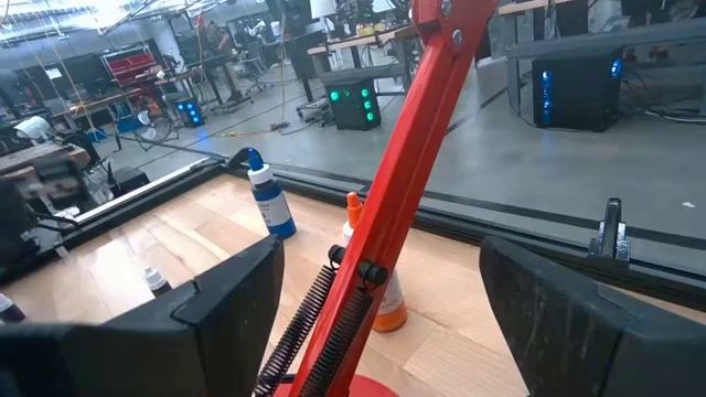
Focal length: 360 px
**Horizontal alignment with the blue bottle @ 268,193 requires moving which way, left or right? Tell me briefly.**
Looks like left.

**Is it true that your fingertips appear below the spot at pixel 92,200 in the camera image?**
Yes.

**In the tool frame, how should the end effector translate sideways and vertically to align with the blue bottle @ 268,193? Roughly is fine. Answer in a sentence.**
Move 0.11 m to the left and 0.09 m down.

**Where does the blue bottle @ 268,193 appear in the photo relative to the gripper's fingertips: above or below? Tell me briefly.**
In the photo, the blue bottle @ 268,193 is above the gripper's fingertips.

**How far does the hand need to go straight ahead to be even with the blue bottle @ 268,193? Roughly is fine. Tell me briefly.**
Still 0.31 m.

